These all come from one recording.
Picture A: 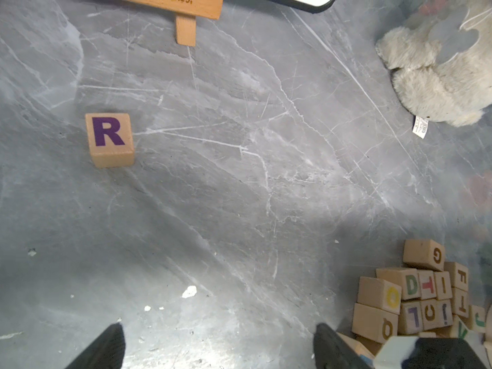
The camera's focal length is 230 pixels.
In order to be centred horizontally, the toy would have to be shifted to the right.
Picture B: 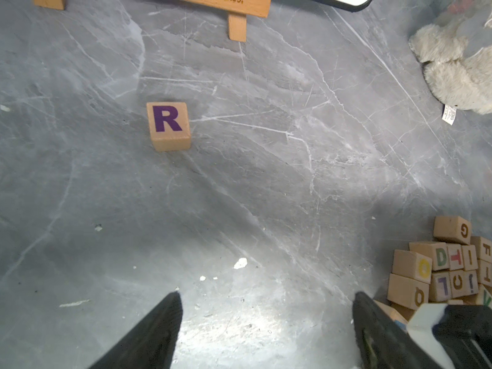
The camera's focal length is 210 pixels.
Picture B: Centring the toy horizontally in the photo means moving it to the right.
